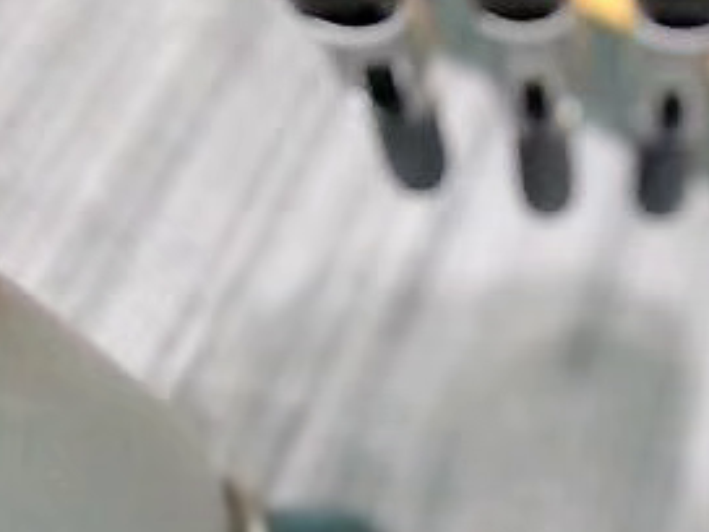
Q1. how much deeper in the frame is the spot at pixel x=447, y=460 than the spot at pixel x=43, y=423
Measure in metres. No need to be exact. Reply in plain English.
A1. Depth-wise, the spot at pixel x=447, y=460 exceeds the spot at pixel x=43, y=423 by 0.33 m.

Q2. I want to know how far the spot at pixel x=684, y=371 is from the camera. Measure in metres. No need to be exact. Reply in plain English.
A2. Seen from the camera, the spot at pixel x=684, y=371 lies at a depth of 0.47 m.

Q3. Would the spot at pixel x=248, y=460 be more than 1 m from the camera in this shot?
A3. No

